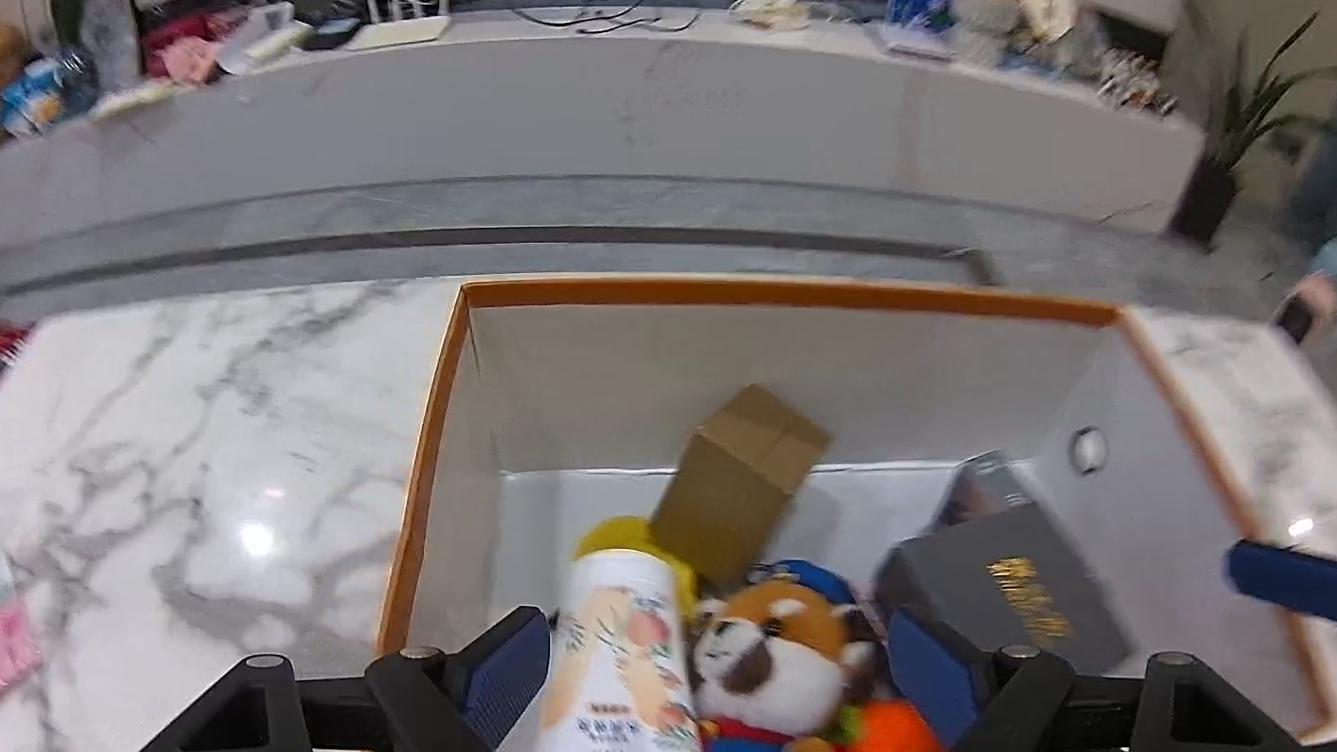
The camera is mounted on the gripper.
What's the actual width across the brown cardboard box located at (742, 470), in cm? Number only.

5

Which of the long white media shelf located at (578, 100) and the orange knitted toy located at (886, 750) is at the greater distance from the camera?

long white media shelf

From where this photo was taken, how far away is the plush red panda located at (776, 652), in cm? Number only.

23

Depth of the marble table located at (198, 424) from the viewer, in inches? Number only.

13

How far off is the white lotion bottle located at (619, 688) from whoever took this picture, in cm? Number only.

21

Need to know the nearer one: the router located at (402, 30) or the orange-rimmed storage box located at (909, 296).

orange-rimmed storage box

